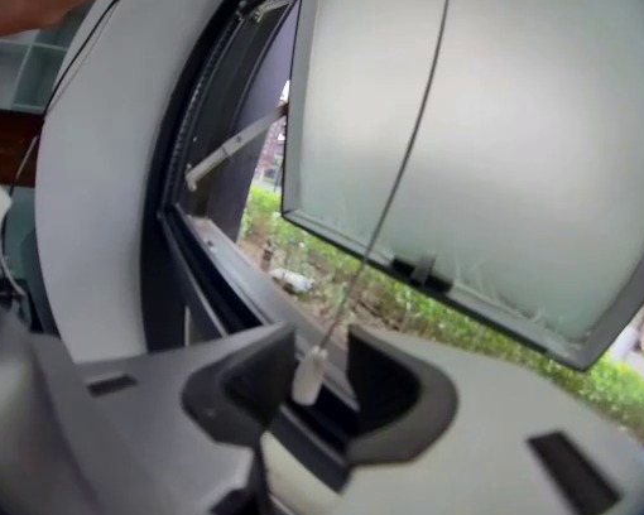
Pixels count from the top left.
depth at the point at (378, 68) ... 25.4 centimetres
the point at (347, 168) observed depth ... 39.2 centimetres
estimated depth of the point at (317, 225) ... 48.5 centimetres
measured depth of the point at (394, 68) ... 23.8 centimetres
